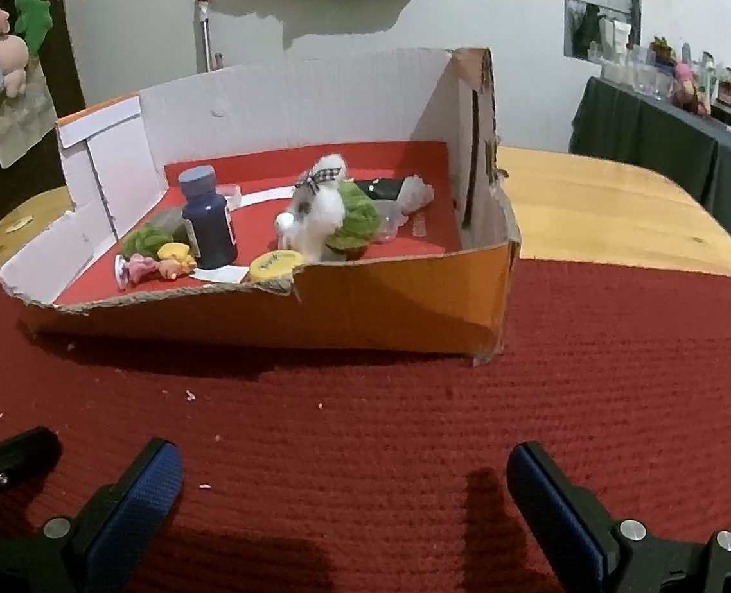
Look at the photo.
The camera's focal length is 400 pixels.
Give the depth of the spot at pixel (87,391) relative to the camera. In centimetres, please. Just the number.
15.5
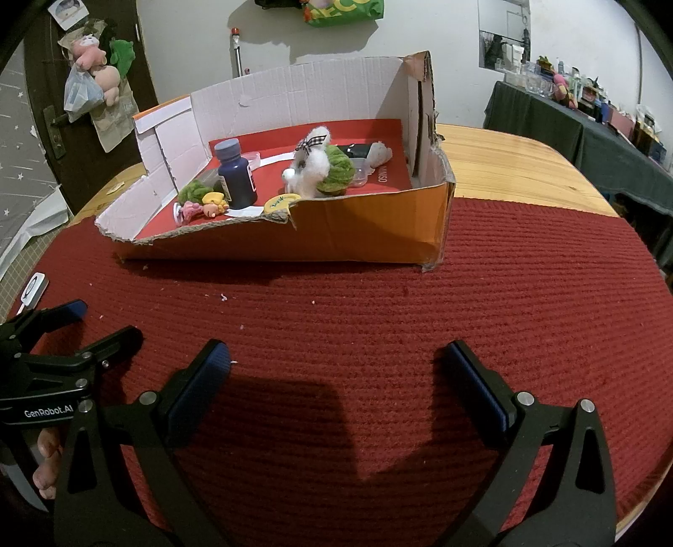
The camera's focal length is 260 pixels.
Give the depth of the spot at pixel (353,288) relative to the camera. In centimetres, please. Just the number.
14.3
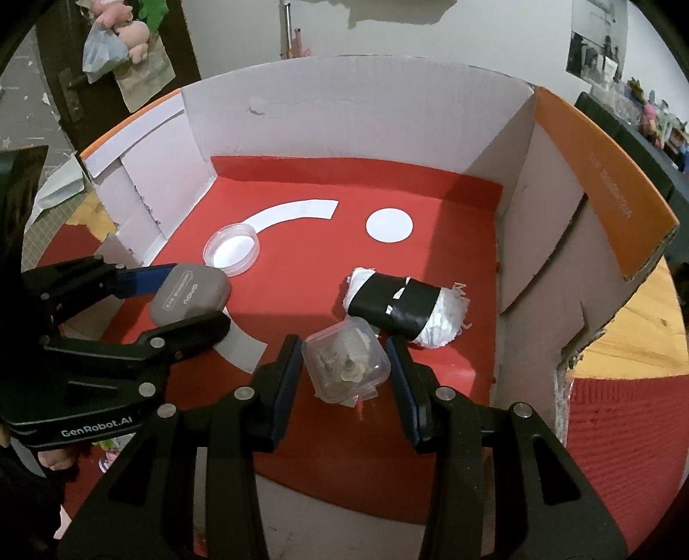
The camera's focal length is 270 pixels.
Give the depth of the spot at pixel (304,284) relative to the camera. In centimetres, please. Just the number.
16.0
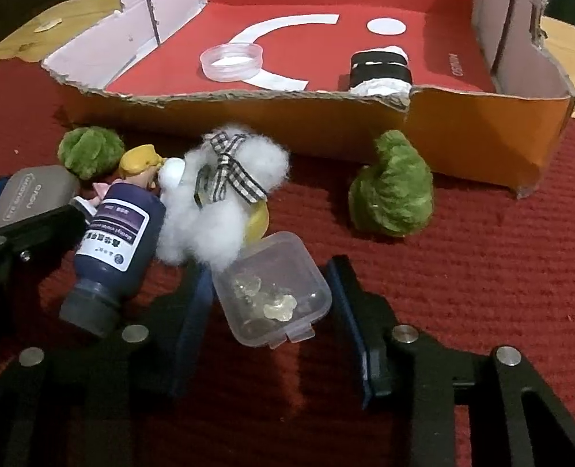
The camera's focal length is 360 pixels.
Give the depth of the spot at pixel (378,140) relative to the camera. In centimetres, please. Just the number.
11.6
